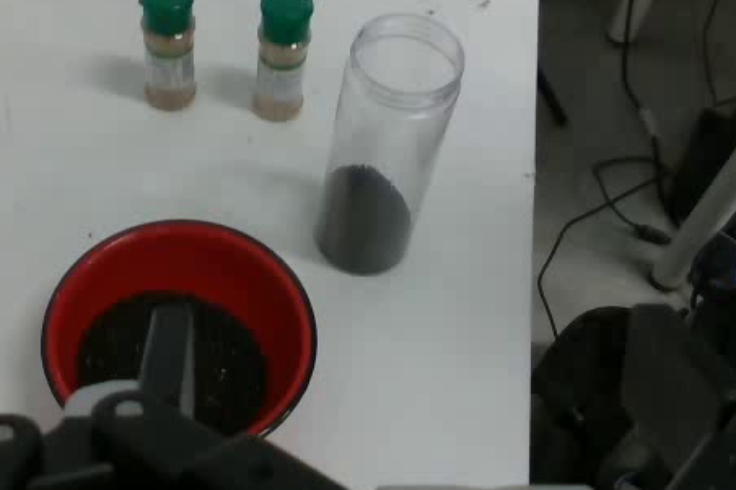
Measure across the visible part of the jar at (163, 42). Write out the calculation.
Actual size ≈ 3.3 cm
Opposite edges: (146, 44), (193, 41)
Apparent size = √((193 − 146)² + (44 − 41)²) = 47 px
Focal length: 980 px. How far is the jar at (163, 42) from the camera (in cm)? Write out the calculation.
Depth = focal length × actual size / apparent size = 980 × 3.3 / 47 = 68.8 cm
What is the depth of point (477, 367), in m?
0.620
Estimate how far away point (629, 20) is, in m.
1.460
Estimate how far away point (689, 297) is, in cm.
128.4
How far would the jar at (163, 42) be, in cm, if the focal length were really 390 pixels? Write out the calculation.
Depth = focal length × actual size / apparent size = 390 × 3.3 / 47 = 27.4 cm
